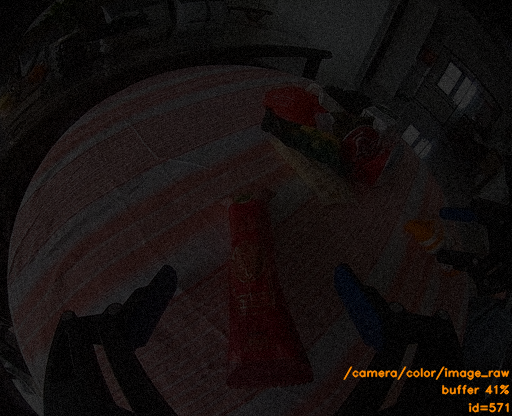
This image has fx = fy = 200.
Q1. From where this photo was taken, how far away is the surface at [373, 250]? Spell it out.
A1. sixteen centimetres

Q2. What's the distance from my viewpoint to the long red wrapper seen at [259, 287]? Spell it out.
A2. nine centimetres

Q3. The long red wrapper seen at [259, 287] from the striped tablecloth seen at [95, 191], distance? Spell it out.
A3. sixteen centimetres

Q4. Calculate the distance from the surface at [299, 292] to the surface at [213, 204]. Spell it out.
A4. nine centimetres

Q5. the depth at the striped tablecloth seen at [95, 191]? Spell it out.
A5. thirteen centimetres

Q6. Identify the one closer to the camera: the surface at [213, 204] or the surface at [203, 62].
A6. the surface at [213, 204]

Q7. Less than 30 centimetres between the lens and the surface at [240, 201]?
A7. yes

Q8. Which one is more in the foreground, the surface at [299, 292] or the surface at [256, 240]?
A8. the surface at [256, 240]

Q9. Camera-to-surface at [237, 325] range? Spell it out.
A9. eight centimetres

